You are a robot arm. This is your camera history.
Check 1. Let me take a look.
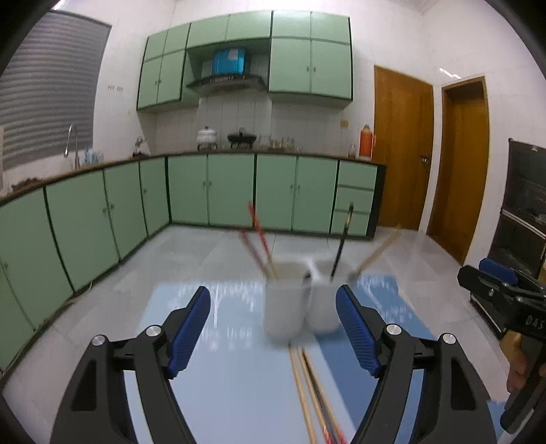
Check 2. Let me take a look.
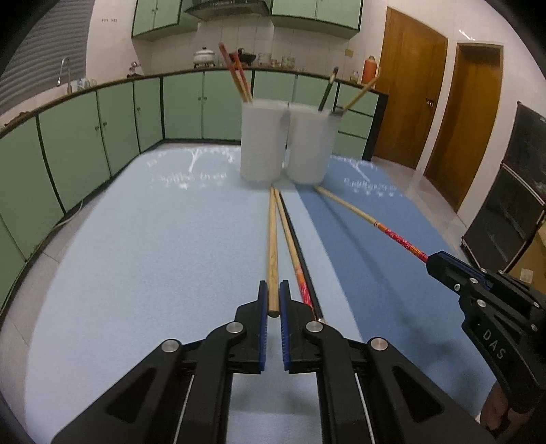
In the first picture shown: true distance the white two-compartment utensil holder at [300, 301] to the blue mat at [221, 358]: 0.16 metres
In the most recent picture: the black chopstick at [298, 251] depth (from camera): 0.22 metres
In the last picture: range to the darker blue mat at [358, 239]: 0.25 metres
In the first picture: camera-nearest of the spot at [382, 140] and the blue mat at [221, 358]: The blue mat at [221, 358]
